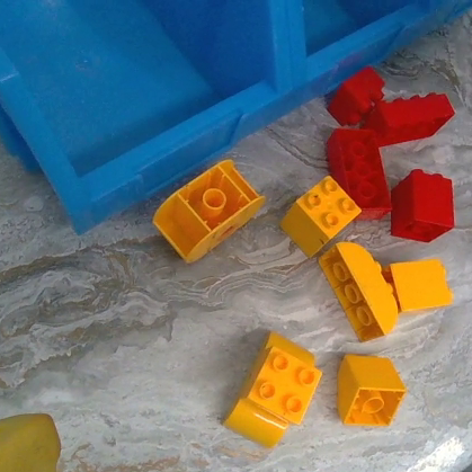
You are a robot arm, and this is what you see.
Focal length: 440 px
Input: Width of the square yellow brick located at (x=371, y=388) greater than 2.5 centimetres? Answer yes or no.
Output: yes
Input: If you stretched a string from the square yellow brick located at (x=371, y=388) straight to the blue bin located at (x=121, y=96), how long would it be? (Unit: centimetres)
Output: ~25.0 centimetres
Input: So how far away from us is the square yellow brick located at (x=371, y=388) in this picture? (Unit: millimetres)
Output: ~255 millimetres
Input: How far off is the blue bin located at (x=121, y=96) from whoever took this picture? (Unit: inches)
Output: ~11.8 inches
